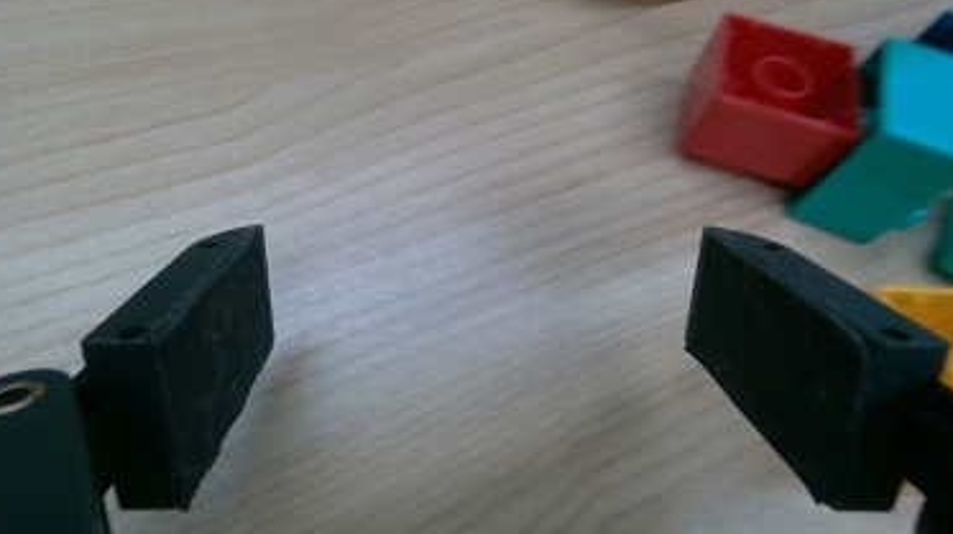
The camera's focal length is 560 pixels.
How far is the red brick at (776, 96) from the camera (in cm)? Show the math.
Physical size: about 3.7 cm
Edge pixels: (754, 178), (795, 30)
Size in pixels = sqrt((795 - 754)^2 + (178 - 30)^2) = 154 px
Depth = focal length * physical size / size in pixels = 560 * 3.7 / 154 = 13.5 cm
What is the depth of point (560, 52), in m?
0.158
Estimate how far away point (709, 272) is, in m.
0.087
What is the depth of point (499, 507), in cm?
9.7
